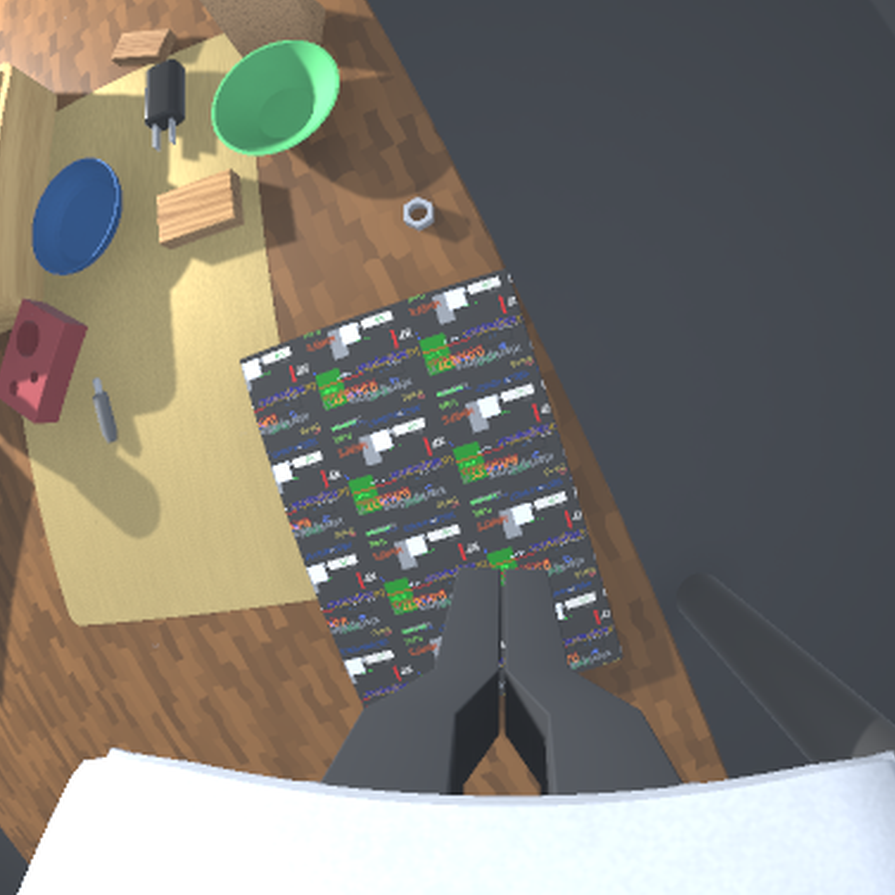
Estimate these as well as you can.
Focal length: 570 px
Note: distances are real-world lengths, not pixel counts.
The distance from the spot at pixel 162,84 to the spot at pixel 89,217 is 10 centimeters.
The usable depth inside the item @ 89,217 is 2 centimeters.
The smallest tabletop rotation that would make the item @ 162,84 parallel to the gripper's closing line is 79 deg.
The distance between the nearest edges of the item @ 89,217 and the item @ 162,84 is 3 centimeters.
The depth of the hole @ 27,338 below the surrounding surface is 2 centimeters.
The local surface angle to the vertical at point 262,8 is 0 deg.
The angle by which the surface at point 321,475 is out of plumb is 90 deg.
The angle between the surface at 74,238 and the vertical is 89 deg.
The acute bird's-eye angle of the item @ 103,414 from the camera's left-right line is 71 deg.
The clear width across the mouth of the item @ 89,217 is 8 centimeters.
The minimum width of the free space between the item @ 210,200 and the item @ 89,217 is 3 centimeters.
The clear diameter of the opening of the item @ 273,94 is 8 centimeters.
